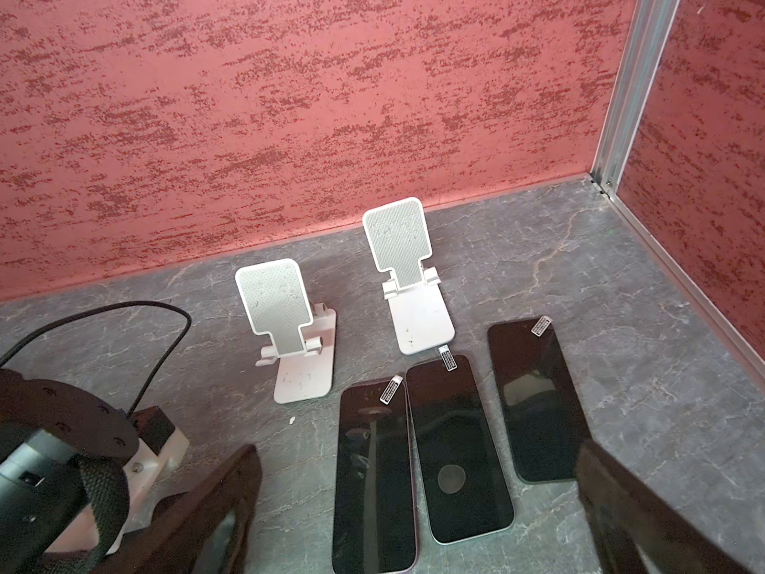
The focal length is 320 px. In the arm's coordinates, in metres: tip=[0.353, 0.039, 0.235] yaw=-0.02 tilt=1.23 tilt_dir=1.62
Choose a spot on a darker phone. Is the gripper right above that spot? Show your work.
Darker phone: pixel (376, 495)
Going straight down, the gripper lands at: (468, 555)
Gap right in the picture ~ -0.076 m
Gap up in the picture ~ 0.038 m
Picture right, in the arm's axes = (cos(yaw), sin(yaw)) = (cos(-0.02), sin(-0.02)) = (1.000, -0.020)
Picture up, in the arm's axes = (-sin(yaw), cos(yaw)) = (0.020, 1.000)
Move = gap right * picture right + gap up * picture up = -0.076 * (1.000, -0.020) + 0.038 * (0.020, 1.000) = (-0.075, 0.040) m
Goal = tip + move = (0.353, 0.039) + (-0.075, 0.040) = (0.278, 0.079) m
Distance to move = sqrt((-0.075)**2 + 0.040**2) = 0.085 m
Lined up (within 0.02 m)? 0.085 >= 0.02, so no
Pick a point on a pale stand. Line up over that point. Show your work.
Pale stand: pixel (299, 327)
Going straight down, the gripper lands at: (468, 555)
Gap right in the picture ~ -0.153 m
Gap up in the picture ~ 0.171 m
Picture right, in the arm's axes = (cos(yaw), sin(yaw)) = (cos(-0.02), sin(-0.02)) = (1.000, -0.020)
Picture up, in the arm's axes = (-sin(yaw), cos(yaw)) = (0.020, 1.000)
Move = gap right * picture right + gap up * picture up = -0.153 * (1.000, -0.020) + 0.171 * (0.020, 1.000) = (-0.150, 0.174) m
Goal = tip + move = (0.353, 0.039) + (-0.150, 0.174) = (0.203, 0.213) m
Distance to move = sqrt((-0.150)**2 + 0.174**2) = 0.230 m
Lined up before moving (within 0.02 m)? 0.230 >= 0.02, so no
